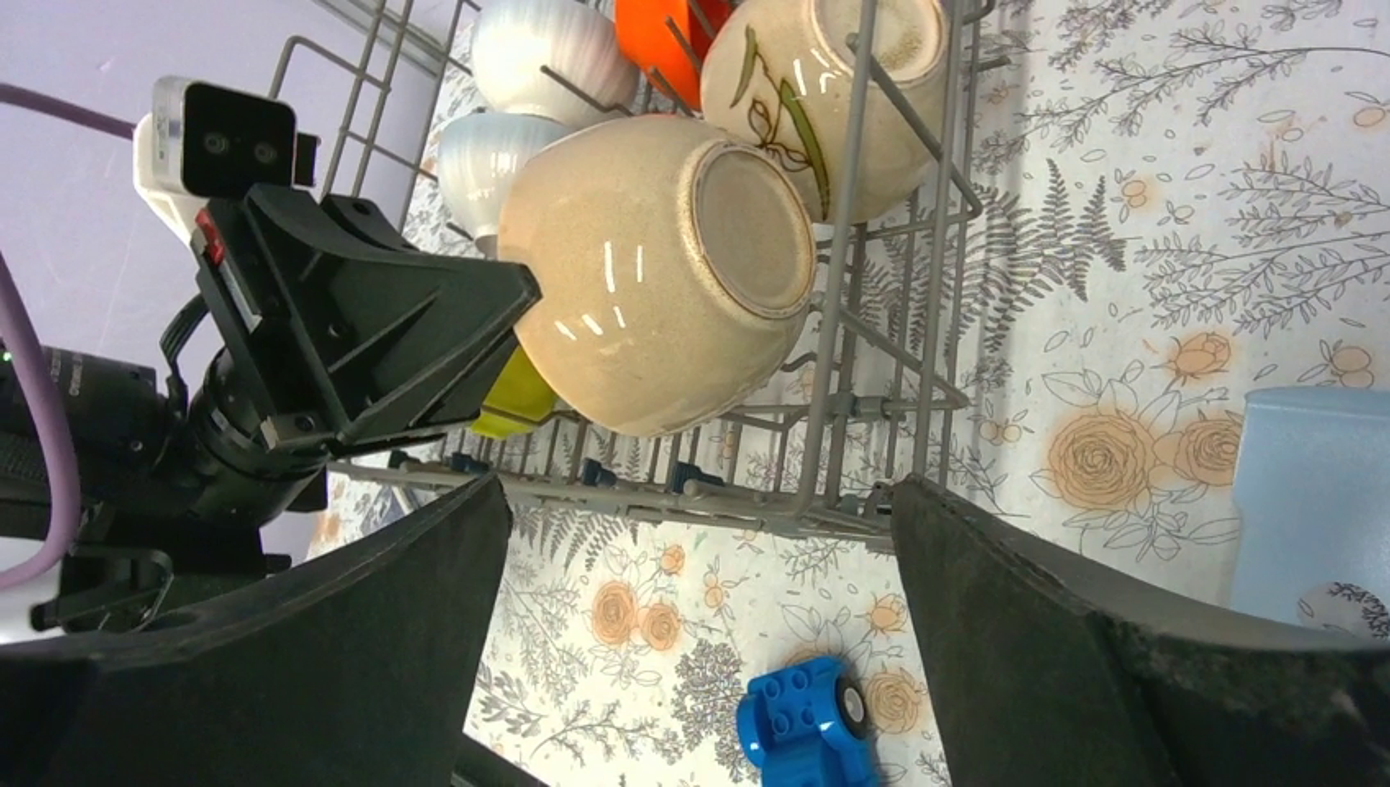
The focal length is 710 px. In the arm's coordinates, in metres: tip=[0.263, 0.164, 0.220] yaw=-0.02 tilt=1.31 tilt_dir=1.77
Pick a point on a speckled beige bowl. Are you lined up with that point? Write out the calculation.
Speckled beige bowl: at (653, 213)
Going straight down, the gripper lands at: (1019, 577)
Offset right in the image ~ -0.029 m
Offset up in the image ~ 0.089 m
Image right, in the arm's axes = (cos(yaw), sin(yaw)) = (cos(-0.02), sin(-0.02)) = (1.000, -0.020)
Image up, in the arm's axes = (-sin(yaw), cos(yaw)) = (0.020, 1.000)
Move = offset right * image right + offset up * image up = -0.029 * (1.000, -0.020) + 0.089 * (0.020, 1.000) = (-0.027, 0.090) m
New position = tip + move = (0.263, 0.164) + (-0.027, 0.090) = (0.236, 0.254) m
Distance to move = sqrt((-0.027)**2 + 0.090**2) = 0.094 m
Lined up (within 0.02 m)? 0.094 >= 0.02, so no
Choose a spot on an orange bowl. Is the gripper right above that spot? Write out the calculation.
Orange bowl: at (649, 45)
Going straight down, the gripper lands at: (1019, 577)
Offset right in the image ~ -0.132 m
Offset up in the image ~ 0.306 m
Image right, in the arm's axes = (cos(yaw), sin(yaw)) = (cos(-0.02), sin(-0.02)) = (1.000, -0.020)
Image up, in the arm's axes = (-sin(yaw), cos(yaw)) = (0.020, 1.000)
Move = offset right * image right + offset up * image up = -0.132 * (1.000, -0.020) + 0.306 * (0.020, 1.000) = (-0.126, 0.309) m
New position = tip + move = (0.263, 0.164) + (-0.126, 0.309) = (0.137, 0.473) m
Distance to move = sqrt((-0.126)**2 + 0.309**2) = 0.334 m
Lined up (within 0.02 m)? 0.334 >= 0.02, so no
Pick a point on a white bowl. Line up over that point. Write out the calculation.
White bowl: at (489, 140)
Going straight down, the gripper lands at: (1019, 577)
Offset right in the image ~ -0.225 m
Offset up in the image ~ 0.261 m
Image right, in the arm's axes = (cos(yaw), sin(yaw)) = (cos(-0.02), sin(-0.02)) = (1.000, -0.020)
Image up, in the arm's axes = (-sin(yaw), cos(yaw)) = (0.020, 1.000)
Move = offset right * image right + offset up * image up = -0.225 * (1.000, -0.020) + 0.261 * (0.020, 1.000) = (-0.220, 0.266) m
New position = tip + move = (0.263, 0.164) + (-0.220, 0.266) = (0.043, 0.430) m
Distance to move = sqrt((-0.220)**2 + 0.266**2) = 0.345 m
Lined up before the move (within 0.02 m)? 0.345 >= 0.02, so no
